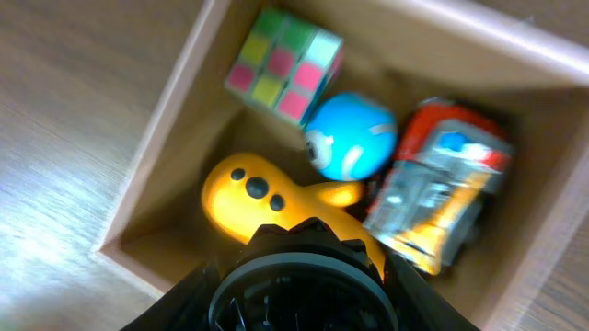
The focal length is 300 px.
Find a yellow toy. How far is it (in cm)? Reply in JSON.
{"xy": [252, 197], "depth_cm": 17.6}
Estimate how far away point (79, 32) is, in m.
0.28
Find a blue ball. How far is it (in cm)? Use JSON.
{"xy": [351, 129], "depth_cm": 17.9}
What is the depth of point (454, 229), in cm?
15.5
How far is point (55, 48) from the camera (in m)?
0.28
